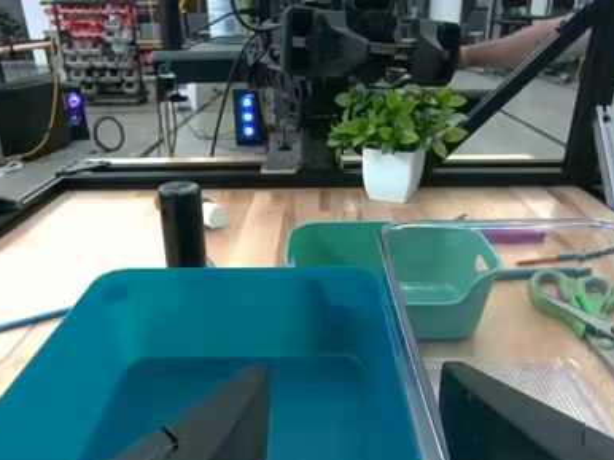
> How far are you from the small teal container near (166, 328)? Measure from the fingertips.
27.5 cm from the fingertips.
